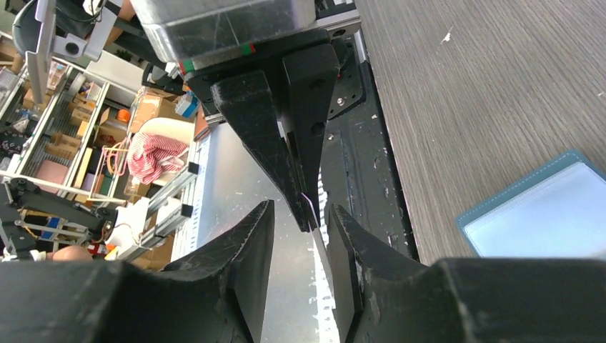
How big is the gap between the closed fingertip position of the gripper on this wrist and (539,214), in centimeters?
19.5

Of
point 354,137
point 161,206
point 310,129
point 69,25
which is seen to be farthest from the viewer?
point 161,206

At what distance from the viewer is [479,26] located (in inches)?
12.92

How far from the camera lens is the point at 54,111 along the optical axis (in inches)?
140.45

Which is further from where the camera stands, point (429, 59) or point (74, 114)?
point (74, 114)

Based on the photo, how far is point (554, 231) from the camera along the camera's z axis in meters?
0.218

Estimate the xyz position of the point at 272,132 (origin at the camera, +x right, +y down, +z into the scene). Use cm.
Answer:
(-1.5, -1.9, 14.4)

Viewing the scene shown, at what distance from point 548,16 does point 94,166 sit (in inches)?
169.31

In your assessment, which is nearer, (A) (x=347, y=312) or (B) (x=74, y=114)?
(A) (x=347, y=312)

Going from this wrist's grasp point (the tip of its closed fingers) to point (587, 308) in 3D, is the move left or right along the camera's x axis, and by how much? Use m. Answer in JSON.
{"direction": "right", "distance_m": 0.032}

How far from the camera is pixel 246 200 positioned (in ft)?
1.856

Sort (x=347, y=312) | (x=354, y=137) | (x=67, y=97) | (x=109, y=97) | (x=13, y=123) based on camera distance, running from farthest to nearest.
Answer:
(x=109, y=97), (x=67, y=97), (x=13, y=123), (x=354, y=137), (x=347, y=312)

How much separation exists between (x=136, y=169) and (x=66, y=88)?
9.701 feet

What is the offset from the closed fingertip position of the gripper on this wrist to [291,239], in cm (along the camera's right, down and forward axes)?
(-1.5, 7.6, 28.4)

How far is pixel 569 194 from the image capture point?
218 millimetres

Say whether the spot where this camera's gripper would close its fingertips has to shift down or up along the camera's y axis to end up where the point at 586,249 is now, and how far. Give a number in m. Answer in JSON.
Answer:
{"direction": "down", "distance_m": 0.034}

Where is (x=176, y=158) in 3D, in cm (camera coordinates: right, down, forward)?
(-70.4, -7.9, 168.6)

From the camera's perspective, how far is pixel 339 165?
16.17 inches

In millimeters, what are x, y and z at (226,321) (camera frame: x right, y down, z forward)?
(-16, 30, 61)

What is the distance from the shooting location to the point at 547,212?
224 mm

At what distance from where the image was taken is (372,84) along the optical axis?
1.385 ft

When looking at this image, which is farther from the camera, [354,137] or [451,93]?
[354,137]

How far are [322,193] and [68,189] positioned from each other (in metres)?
3.850

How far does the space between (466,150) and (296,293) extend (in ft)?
0.853

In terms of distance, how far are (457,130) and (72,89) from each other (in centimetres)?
456.8

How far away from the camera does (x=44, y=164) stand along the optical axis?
3415mm

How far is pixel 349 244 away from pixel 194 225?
66.6 cm
